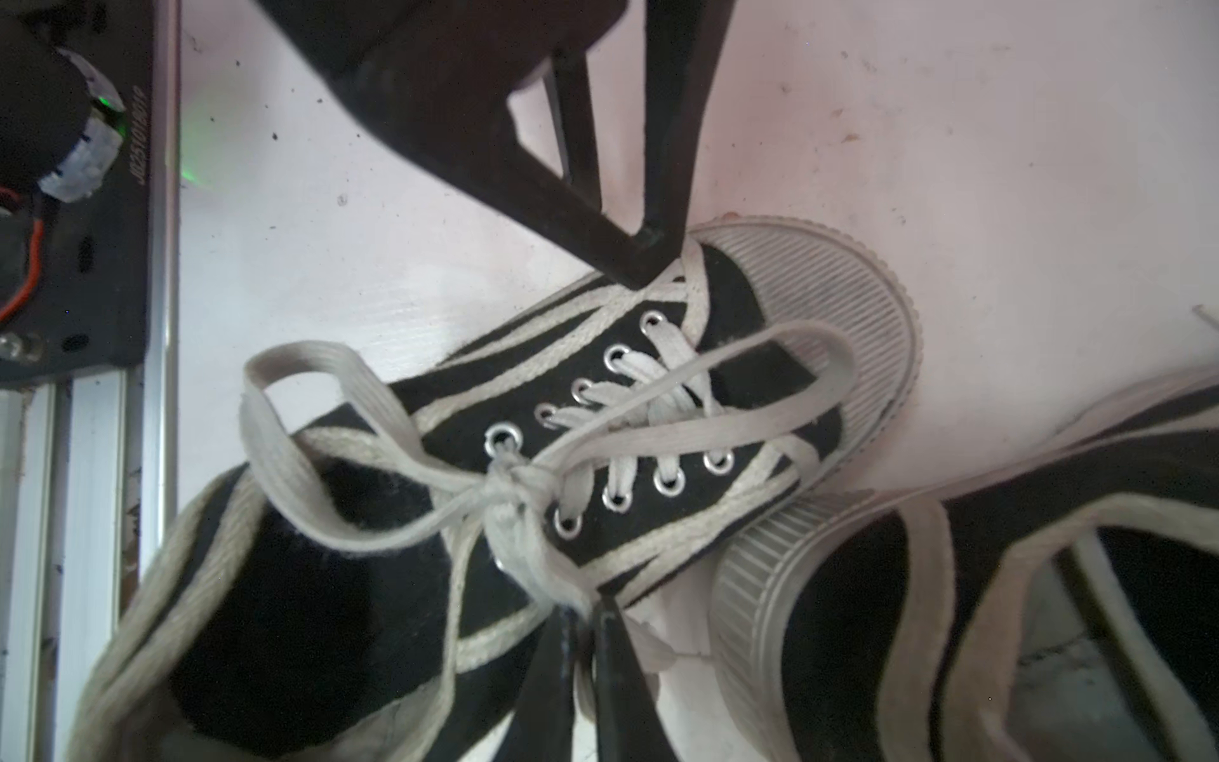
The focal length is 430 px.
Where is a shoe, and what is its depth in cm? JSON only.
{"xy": [298, 620], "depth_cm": 10.1}
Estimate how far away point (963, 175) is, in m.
0.179
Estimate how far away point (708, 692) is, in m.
0.147
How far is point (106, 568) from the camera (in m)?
0.162
